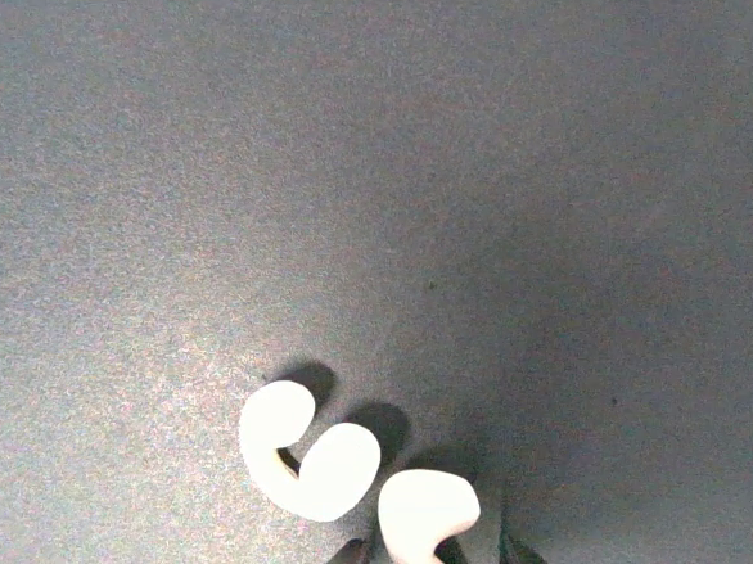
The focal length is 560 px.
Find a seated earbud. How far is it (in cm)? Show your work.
Position in the image: (318, 493)
Opposite edges: (242, 413), (363, 495)
Size in pixels = √((363 - 242)² + (495 - 413)²) = 146 px
Real size ≈ 2.7 cm
Distance from the camera = focal length · real size / size in pixels = 560 · 2.7 / 146 = 10.4 cm
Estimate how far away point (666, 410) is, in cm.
10.9
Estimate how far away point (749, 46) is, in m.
0.104
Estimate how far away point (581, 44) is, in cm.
10.5
